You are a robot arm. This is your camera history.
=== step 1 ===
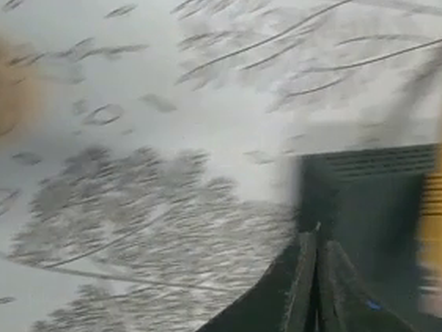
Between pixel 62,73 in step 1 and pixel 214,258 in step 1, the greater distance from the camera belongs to pixel 214,258 in step 1.
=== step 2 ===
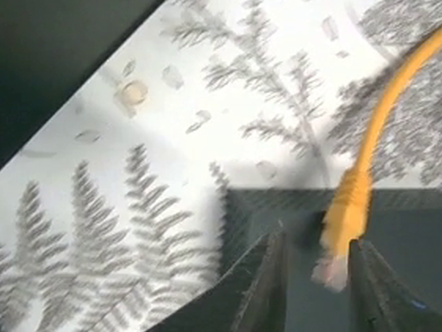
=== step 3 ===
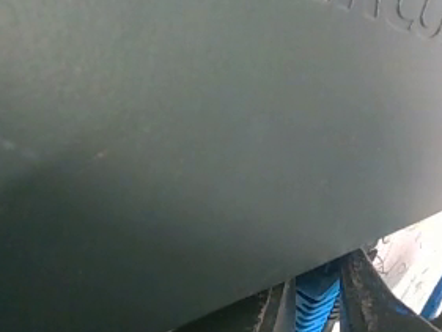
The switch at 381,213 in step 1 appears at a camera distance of 18.5 cm.
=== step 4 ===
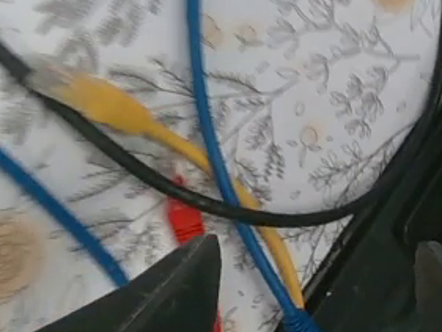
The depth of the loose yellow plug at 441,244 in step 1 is 17.5 cm.
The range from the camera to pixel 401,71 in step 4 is 31.0 cm.
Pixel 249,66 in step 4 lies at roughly 27.4 cm from the camera.
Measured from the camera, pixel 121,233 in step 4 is 25.4 cm away.
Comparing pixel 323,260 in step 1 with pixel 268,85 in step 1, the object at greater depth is pixel 268,85 in step 1.
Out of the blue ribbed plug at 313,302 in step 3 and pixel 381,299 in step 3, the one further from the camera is the blue ribbed plug at 313,302 in step 3.
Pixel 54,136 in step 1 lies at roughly 17.1 cm from the camera.
